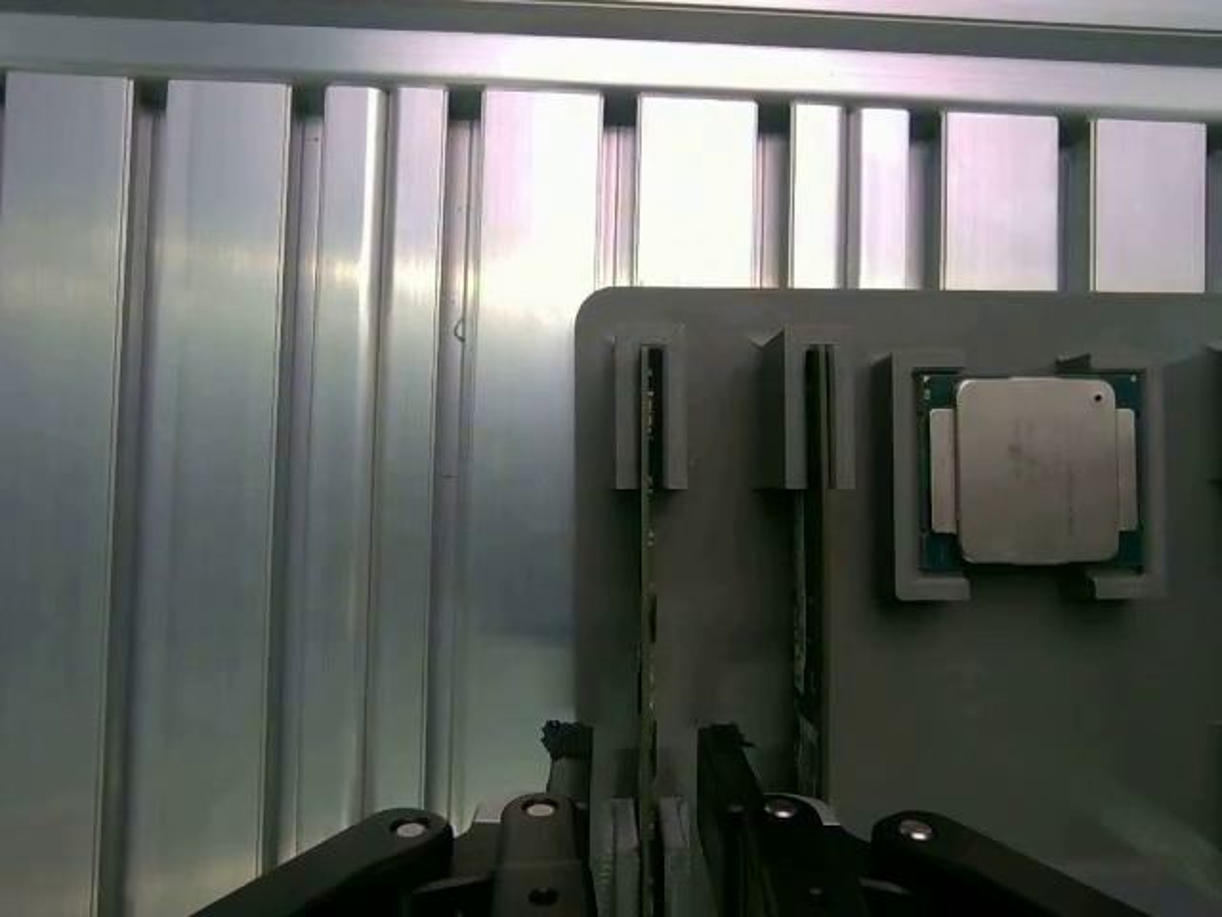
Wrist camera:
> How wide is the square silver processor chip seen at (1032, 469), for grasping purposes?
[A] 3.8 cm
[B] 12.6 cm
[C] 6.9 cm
A
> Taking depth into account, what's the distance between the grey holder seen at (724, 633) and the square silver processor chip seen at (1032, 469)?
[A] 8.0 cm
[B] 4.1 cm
A
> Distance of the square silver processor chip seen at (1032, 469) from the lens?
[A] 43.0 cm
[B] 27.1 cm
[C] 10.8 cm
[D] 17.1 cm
D
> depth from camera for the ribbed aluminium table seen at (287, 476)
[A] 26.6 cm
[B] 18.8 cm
B
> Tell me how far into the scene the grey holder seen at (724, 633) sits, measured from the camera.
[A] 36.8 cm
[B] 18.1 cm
B
